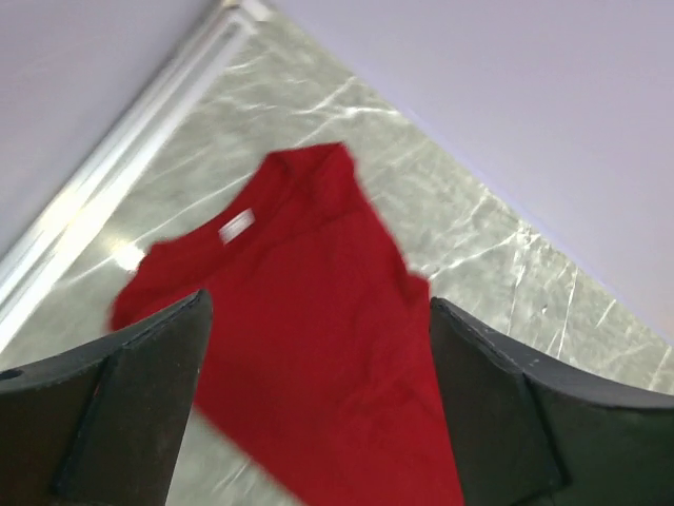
From the fingertips, how far forward (along the gripper axis) is the small white label near (244, 218) in centimetres?
Answer: 20.9 centimetres
Please report the distance between the fingertips and the red cloth near (319, 382). (in centimetres)
Answer: 28.9 centimetres
Looking at the gripper, is the small white label near (244, 218) off to its left or its right?
Answer: Left
